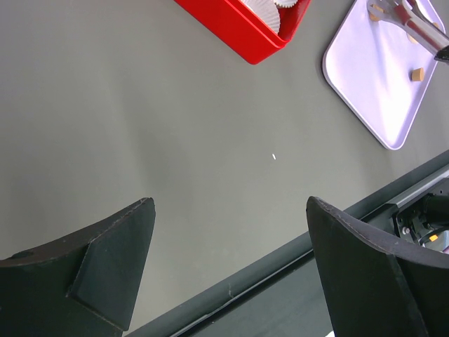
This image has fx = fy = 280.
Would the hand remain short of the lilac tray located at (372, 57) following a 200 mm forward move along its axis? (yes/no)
Yes.
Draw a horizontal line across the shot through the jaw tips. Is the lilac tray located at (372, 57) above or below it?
Above.
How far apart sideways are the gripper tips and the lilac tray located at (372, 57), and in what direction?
0.237 m to the right.
